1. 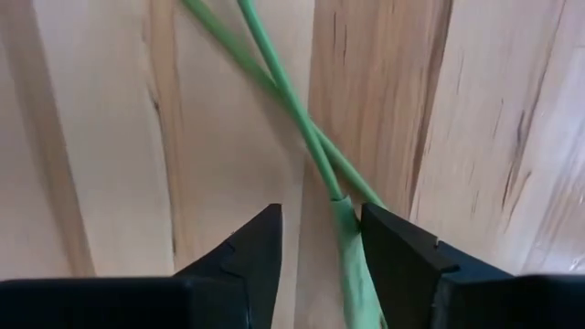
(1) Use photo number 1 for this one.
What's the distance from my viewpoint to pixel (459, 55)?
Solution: 0.101 metres.
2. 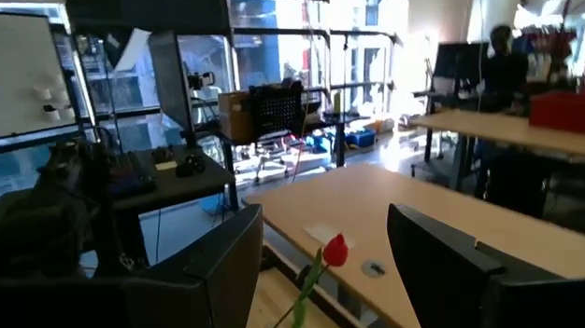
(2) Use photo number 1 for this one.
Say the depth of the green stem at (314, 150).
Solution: 0.109 metres.
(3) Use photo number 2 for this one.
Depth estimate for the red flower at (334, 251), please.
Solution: 0.446 metres.
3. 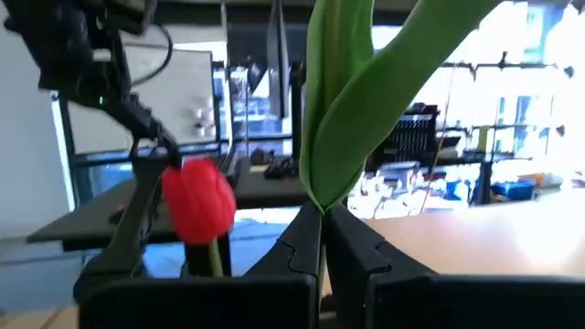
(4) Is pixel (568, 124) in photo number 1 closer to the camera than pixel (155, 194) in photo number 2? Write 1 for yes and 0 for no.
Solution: 1
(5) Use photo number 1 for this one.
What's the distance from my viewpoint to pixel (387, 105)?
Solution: 0.107 metres.
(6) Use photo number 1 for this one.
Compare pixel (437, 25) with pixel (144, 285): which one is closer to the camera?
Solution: Pixel (144, 285).
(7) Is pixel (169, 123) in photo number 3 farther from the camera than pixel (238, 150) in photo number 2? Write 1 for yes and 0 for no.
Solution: 0
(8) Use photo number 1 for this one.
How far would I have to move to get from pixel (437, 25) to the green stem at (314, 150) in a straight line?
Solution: 0.058 metres.
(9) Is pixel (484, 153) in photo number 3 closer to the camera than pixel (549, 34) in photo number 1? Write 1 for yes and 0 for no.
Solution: 0
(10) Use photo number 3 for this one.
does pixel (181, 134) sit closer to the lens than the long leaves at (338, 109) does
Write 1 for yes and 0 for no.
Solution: 0
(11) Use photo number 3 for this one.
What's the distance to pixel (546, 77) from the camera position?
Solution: 4.256 metres.
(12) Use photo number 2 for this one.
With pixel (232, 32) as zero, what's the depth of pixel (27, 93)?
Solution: -1.365 metres.
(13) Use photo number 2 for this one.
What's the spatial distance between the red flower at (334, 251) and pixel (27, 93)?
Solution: 3.202 metres.
